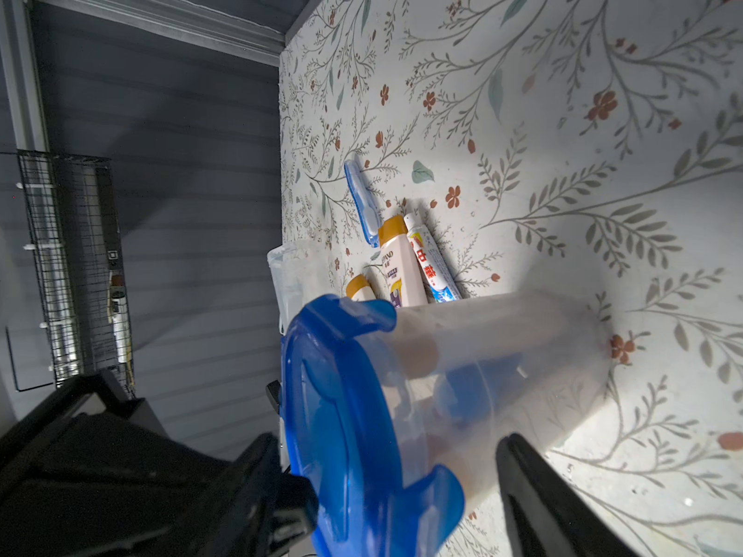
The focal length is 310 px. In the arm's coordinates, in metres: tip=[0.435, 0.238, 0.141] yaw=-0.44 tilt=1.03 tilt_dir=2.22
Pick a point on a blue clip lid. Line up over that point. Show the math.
Blue clip lid: at (380, 517)
Spot straight below the gripper: (394, 451)
Gap right in the picture ~ 0.015 m, ignoring height (the point only appears left of the landing spot because of the viewpoint)
Gap up in the picture ~ -0.003 m
Picture right, in the arm's axes = (cos(yaw), sin(yaw)) = (cos(-0.44), sin(-0.44)) = (0.905, -0.426)
Picture up, in the arm's axes = (-sin(yaw), cos(yaw)) = (0.426, 0.905)
Move = gap right * picture right + gap up * picture up = 0.015 * (0.905, -0.426) + (-0.003) * (0.426, 0.905) = (0.012, -0.009) m
Target = tip + move = (0.435, 0.238) + (0.012, -0.009) = (0.447, 0.229) m
Length of the move = sqrt(0.012**2 + (-0.009)**2) = 0.015 m
Lined up before moving (within 0.02 m)? 0.015 < 0.02, so yes
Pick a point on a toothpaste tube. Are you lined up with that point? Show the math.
Toothpaste tube: at (429, 256)
Spot straight below the gripper: (394, 451)
Gap right in the picture ~ -0.118 m, ignoring height (the point only appears right of the landing spot because of the viewpoint)
Gap up in the picture ~ 0.056 m
Picture right, in the arm's axes = (cos(yaw), sin(yaw)) = (cos(-0.44), sin(-0.44)) = (0.905, -0.426)
Picture up, in the arm's axes = (-sin(yaw), cos(yaw)) = (0.426, 0.905)
Move = gap right * picture right + gap up * picture up = -0.118 * (0.905, -0.426) + 0.056 * (0.426, 0.905) = (-0.083, 0.101) m
Target = tip + move = (0.435, 0.238) + (-0.083, 0.101) = (0.352, 0.339) m
Length of the move = sqrt((-0.083)**2 + 0.101**2) = 0.131 m
Lined up (within 0.02 m)? 0.131 >= 0.02, so no
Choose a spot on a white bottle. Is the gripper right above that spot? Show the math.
White bottle: at (401, 271)
Spot straight below the gripper: (394, 451)
Gap right in the picture ~ -0.143 m, ignoring height (the point only appears right of the landing spot because of the viewpoint)
Gap up in the picture ~ 0.043 m
Picture right, in the arm's axes = (cos(yaw), sin(yaw)) = (cos(-0.44), sin(-0.44)) = (0.905, -0.426)
Picture up, in the arm's axes = (-sin(yaw), cos(yaw)) = (0.426, 0.905)
Move = gap right * picture right + gap up * picture up = -0.143 * (0.905, -0.426) + 0.043 * (0.426, 0.905) = (-0.111, 0.100) m
Target = tip + move = (0.435, 0.238) + (-0.111, 0.100) = (0.324, 0.338) m
Length of the move = sqrt((-0.111)**2 + 0.100**2) = 0.149 m
Lined up (within 0.02 m)? 0.149 >= 0.02, so no
